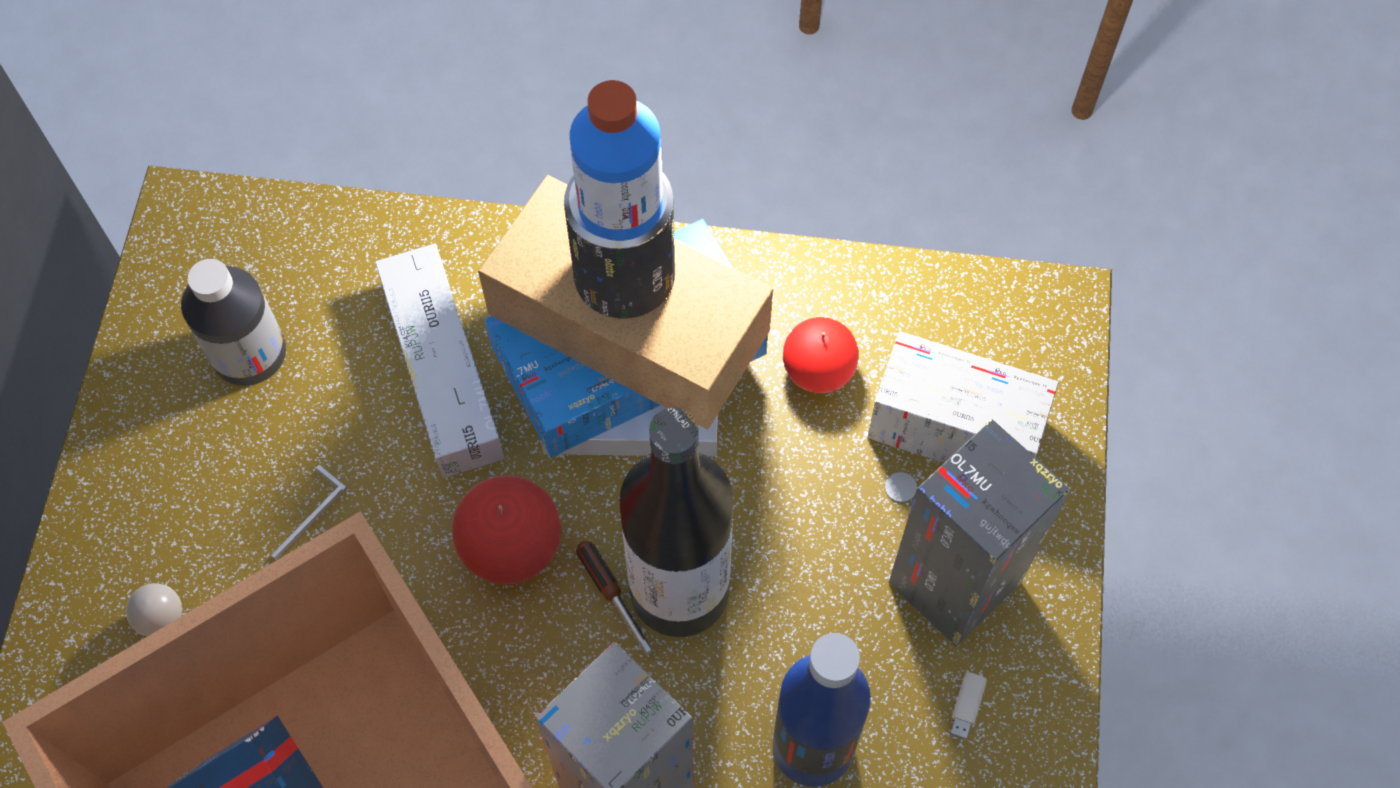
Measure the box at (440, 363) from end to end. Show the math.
Real span ~ 18.8 cm
Endpoints: (406, 252), (473, 468)
Apparent span = sqrt((473 - 406)**2 + (468 - 252)**2) = 226 px
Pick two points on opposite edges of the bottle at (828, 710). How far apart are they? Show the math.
Real span ~ 5.8 cm
Endpoints: (779, 698), (865, 720)
Apparent span = sqrt((865 - 779)**2 + (720 - 698)**2) = 89 px
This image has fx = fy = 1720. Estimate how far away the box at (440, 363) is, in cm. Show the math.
Distance from the camera = focal length * real span / apparent span = 1720 * 18.8 / 226 = 143.1 cm
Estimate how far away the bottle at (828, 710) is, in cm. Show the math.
Distance from the camera = focal length * real span / apparent span = 1720 * 5.8 / 89 = 112.1 cm
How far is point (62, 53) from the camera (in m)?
2.304
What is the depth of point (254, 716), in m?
1.271
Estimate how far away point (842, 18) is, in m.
2.327
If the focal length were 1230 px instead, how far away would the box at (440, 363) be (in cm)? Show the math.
Distance from the camera = focal length * real span / apparent span = 1230 * 18.8 / 226 = 102.3 cm
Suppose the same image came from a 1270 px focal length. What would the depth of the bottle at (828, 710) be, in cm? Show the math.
Distance from the camera = focal length * real span / apparent span = 1270 * 5.8 / 89 = 82.8 cm
